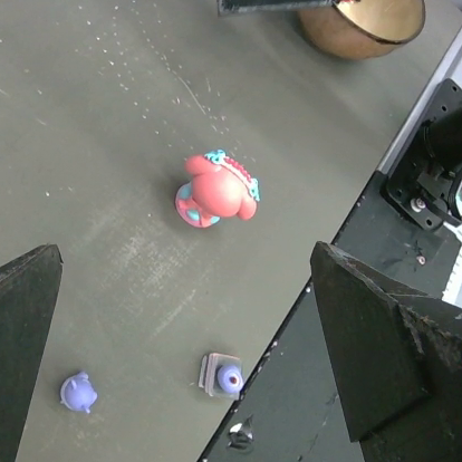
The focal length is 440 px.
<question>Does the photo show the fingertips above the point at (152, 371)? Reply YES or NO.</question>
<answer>YES.</answer>
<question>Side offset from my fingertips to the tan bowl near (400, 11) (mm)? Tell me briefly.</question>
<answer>Close to 214 mm right.</answer>
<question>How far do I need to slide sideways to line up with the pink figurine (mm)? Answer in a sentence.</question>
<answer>It's 25 mm right.</answer>
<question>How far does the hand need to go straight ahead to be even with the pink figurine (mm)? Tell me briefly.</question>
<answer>Close to 111 mm.</answer>
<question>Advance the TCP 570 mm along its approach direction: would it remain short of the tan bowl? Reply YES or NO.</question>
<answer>NO</answer>
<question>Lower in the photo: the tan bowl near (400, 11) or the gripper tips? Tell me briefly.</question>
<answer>In the photo, the gripper tips appear lower than the tan bowl near (400, 11).</answer>
